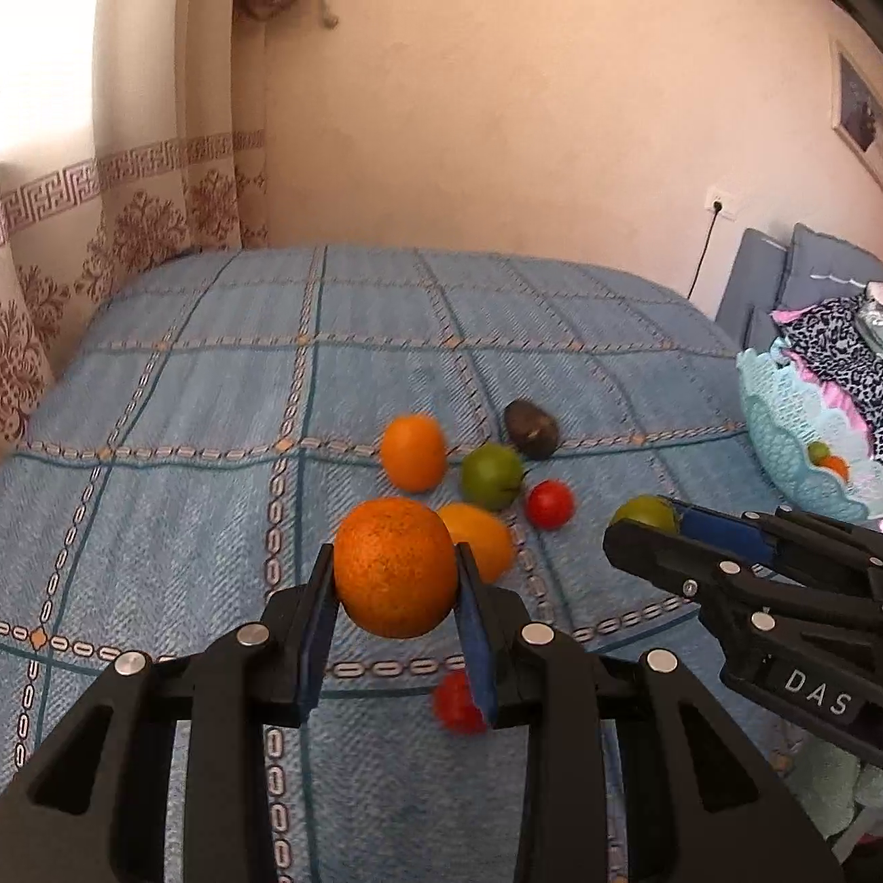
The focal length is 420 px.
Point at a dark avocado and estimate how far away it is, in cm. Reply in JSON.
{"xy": [530, 428], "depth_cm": 24.6}
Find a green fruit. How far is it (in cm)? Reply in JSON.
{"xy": [648, 511], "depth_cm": 13.3}
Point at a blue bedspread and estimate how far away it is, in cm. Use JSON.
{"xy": [196, 422], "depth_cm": 25.5}
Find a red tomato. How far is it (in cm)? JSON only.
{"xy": [551, 505], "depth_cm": 21.0}
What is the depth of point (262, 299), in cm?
38.1
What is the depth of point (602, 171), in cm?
95.8
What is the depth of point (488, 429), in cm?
27.3
